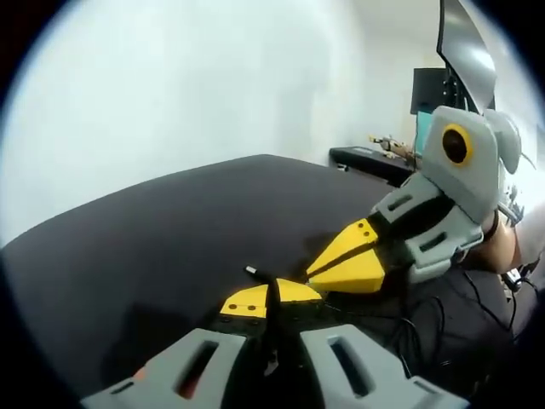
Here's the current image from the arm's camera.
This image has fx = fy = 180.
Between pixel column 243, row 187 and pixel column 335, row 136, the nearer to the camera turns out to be pixel column 243, row 187.
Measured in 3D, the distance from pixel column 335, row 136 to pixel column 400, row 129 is 117.1 centimeters.
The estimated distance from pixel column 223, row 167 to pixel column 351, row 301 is 41.5 centimeters.
